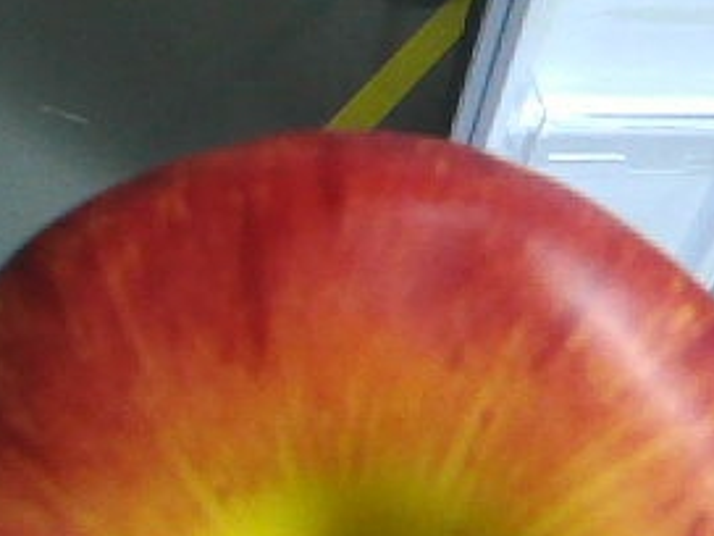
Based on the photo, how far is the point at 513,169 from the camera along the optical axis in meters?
0.10

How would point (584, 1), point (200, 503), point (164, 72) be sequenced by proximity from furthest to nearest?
point (164, 72), point (584, 1), point (200, 503)

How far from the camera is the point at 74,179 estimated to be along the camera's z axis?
1629mm

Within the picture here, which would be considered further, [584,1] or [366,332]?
[584,1]

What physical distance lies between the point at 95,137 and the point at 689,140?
2.617 ft

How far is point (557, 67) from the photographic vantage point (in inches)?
45.48

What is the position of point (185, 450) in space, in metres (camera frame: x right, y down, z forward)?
(-0.011, 0.011, 0.085)

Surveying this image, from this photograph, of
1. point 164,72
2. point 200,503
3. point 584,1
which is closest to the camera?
point 200,503

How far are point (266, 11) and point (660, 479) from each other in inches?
71.84

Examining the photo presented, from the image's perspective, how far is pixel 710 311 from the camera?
0.10 meters

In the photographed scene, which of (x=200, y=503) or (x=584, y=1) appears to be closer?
(x=200, y=503)

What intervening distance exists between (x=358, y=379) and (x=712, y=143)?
3.988ft

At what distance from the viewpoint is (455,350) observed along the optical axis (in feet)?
0.28

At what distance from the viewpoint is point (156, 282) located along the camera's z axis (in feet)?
0.29

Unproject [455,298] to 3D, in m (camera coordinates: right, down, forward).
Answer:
(0.007, 0.002, 0.087)

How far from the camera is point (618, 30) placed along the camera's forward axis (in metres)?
1.13

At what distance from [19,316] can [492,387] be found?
0.108 feet

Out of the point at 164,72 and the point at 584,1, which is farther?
the point at 164,72

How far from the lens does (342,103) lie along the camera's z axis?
1767 mm

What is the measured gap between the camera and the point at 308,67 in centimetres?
180.2

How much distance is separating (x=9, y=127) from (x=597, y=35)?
2.820 feet

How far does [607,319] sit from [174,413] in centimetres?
3.0

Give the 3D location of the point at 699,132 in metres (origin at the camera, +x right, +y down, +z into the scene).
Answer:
(0.326, -0.129, 1.231)
